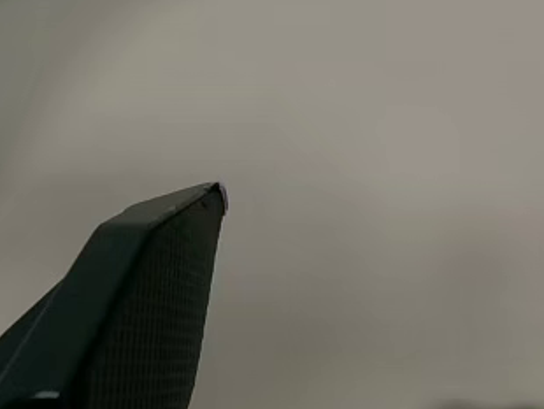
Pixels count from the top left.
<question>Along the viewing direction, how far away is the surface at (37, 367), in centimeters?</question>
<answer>6.5 cm.</answer>
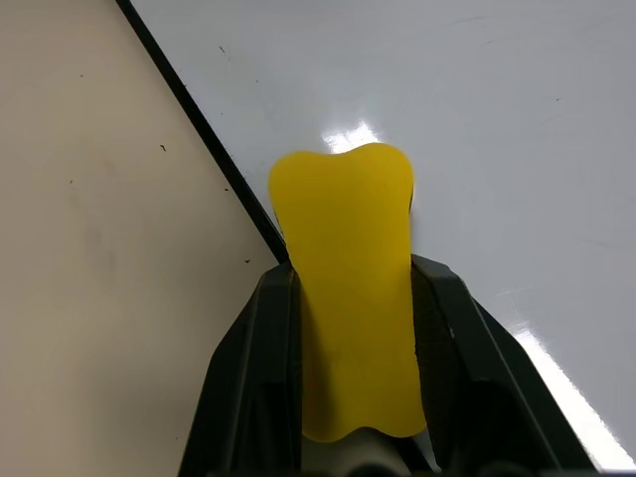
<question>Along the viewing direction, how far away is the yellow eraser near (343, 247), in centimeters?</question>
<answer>9.1 cm.</answer>
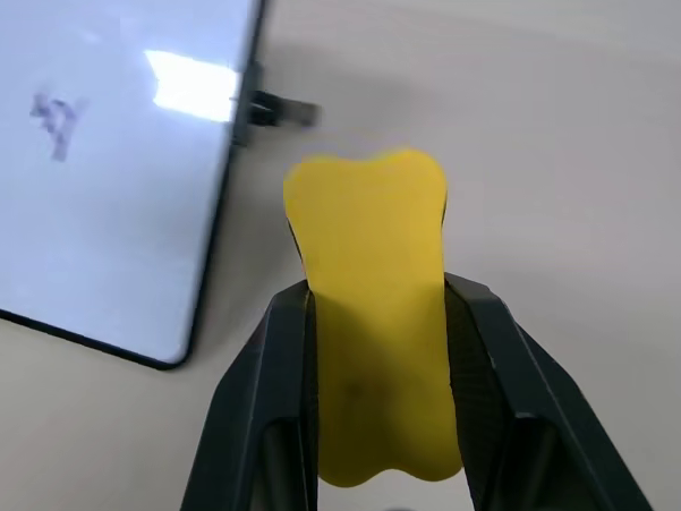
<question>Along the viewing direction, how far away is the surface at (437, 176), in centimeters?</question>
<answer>9.7 cm.</answer>
